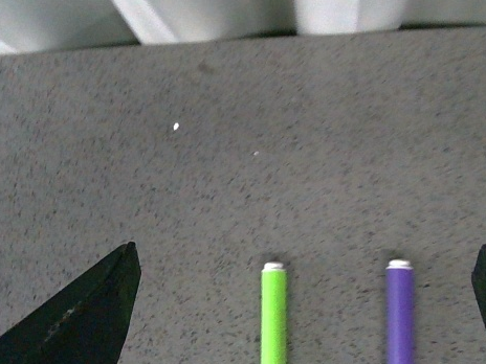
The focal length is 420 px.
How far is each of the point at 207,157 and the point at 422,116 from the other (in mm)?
159

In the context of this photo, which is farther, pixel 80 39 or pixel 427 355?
pixel 80 39

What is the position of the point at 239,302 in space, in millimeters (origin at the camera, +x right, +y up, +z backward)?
(-2, -79, -276)

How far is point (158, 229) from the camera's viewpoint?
0.996ft

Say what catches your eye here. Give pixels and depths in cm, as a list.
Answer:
- purple pen [400, 336]: 24.3 cm

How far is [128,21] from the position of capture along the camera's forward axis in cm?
34.4

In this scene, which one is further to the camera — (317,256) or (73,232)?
(73,232)

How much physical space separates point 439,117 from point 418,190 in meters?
0.058

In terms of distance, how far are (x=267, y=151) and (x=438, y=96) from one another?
0.131 meters

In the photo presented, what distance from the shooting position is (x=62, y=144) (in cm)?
34.3

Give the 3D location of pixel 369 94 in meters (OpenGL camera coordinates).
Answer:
(0.094, 0.065, -0.306)

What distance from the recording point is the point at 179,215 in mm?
304

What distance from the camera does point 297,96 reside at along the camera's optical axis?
1.037 ft

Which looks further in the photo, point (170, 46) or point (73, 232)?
point (170, 46)

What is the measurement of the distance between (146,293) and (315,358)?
0.395 feet

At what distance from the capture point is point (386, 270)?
0.853 ft

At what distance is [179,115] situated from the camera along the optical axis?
33.1cm

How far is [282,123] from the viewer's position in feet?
1.021
